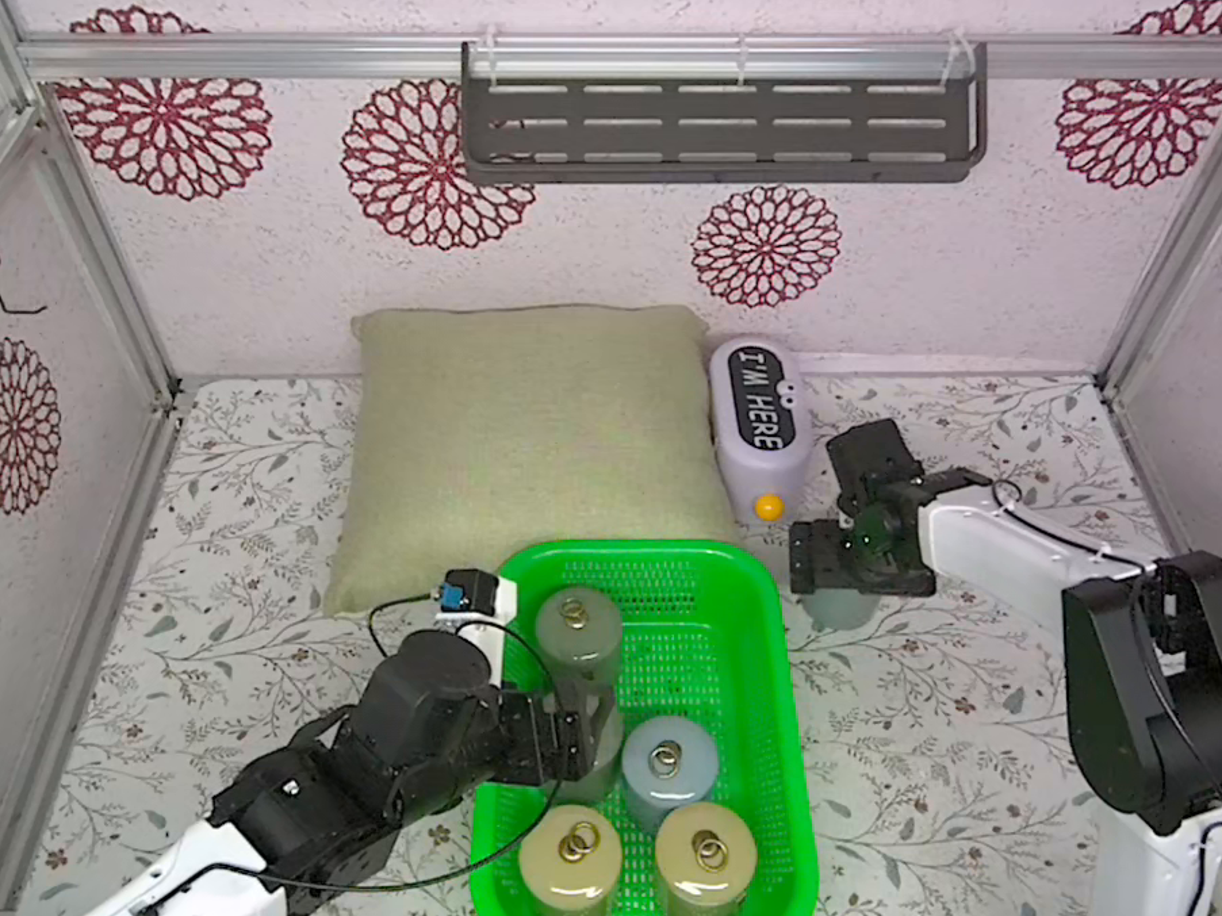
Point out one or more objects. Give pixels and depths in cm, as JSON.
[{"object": "green square pillow", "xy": [577, 425], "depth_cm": 101.9}]
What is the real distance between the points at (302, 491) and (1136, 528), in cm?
92.5
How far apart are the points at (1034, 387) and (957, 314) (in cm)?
13.5
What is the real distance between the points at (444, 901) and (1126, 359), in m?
1.01
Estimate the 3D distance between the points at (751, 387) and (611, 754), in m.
0.44
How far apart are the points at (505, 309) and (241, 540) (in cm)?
40.0
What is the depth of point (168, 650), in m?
1.01
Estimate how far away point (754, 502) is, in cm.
105.2
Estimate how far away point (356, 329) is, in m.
1.21
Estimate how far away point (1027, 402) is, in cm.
122.5
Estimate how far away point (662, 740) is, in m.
0.85
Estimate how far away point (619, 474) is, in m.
0.99
